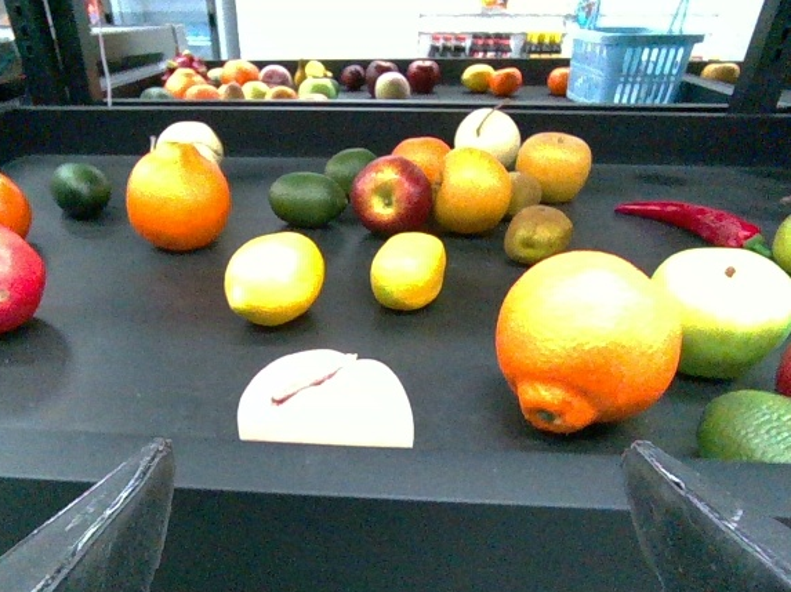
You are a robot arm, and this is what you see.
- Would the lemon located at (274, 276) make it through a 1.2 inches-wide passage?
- No
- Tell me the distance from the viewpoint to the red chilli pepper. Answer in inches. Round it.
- Approximately 21 inches
